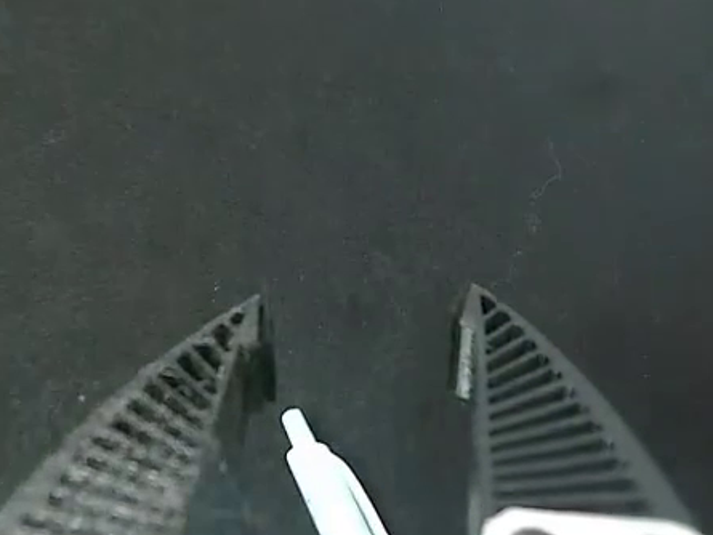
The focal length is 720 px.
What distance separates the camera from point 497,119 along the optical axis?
0.263 m

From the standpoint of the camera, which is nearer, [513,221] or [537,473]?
[537,473]

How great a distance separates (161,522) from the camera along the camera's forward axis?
0.085 meters

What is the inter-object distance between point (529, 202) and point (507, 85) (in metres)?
0.057

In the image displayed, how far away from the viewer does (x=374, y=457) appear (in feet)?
0.640

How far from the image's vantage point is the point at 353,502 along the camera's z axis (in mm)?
189

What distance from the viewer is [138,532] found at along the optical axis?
83 millimetres

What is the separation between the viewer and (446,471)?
193 millimetres

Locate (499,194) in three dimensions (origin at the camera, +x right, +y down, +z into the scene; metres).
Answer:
(0.048, -0.025, 0.243)

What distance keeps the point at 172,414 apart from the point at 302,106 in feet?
0.609

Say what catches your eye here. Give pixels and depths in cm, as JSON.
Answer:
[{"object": "pen", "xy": [335, 498], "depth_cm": 18.9}]

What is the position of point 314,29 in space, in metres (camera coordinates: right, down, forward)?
(-0.017, -0.098, 0.291)

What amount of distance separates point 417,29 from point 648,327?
15.1 centimetres

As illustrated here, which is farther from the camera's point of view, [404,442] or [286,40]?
[286,40]

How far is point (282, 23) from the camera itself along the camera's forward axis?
0.964 ft

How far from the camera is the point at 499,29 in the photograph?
0.291 m
